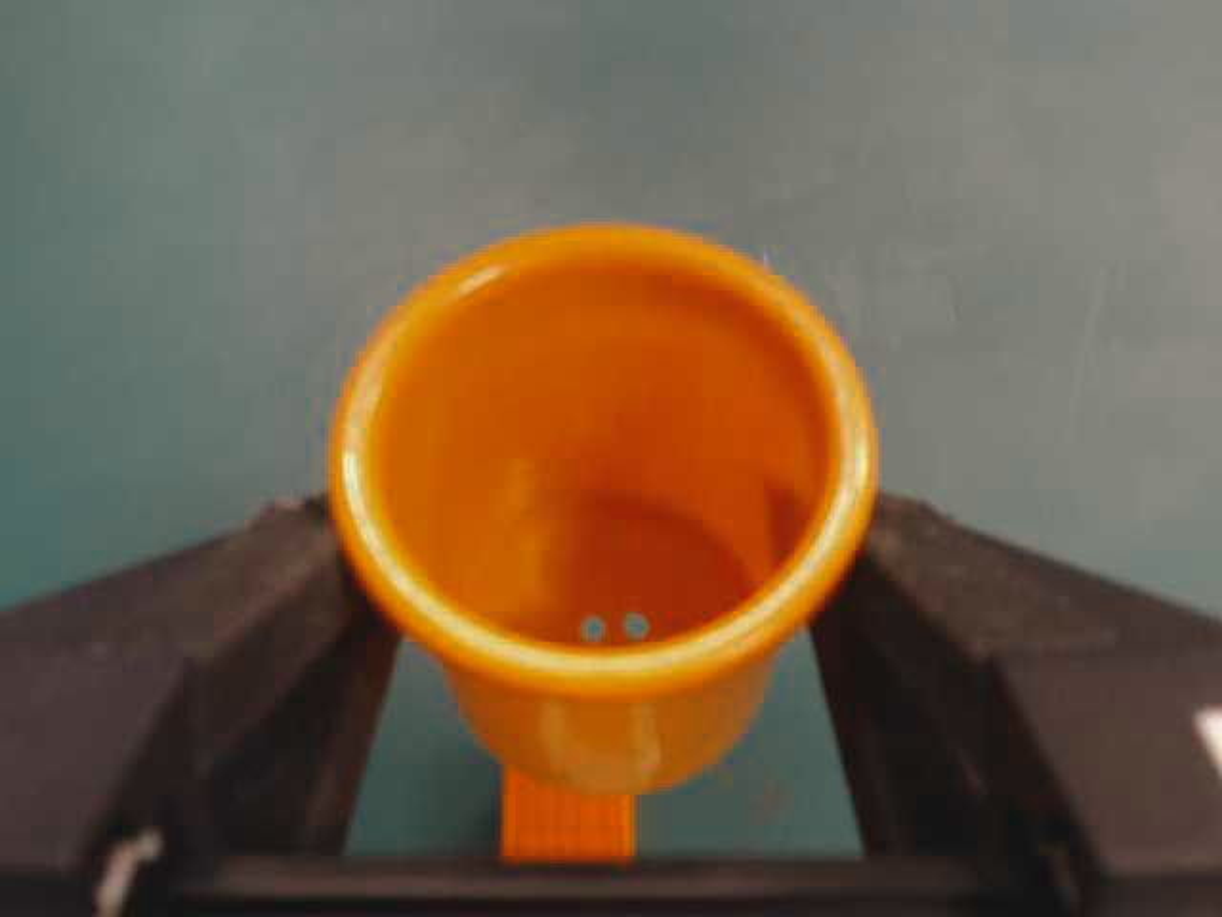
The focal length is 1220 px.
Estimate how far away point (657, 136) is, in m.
0.313
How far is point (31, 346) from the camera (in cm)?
29.4
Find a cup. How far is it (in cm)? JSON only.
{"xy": [602, 476], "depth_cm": 15.8}
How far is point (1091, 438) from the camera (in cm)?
26.6
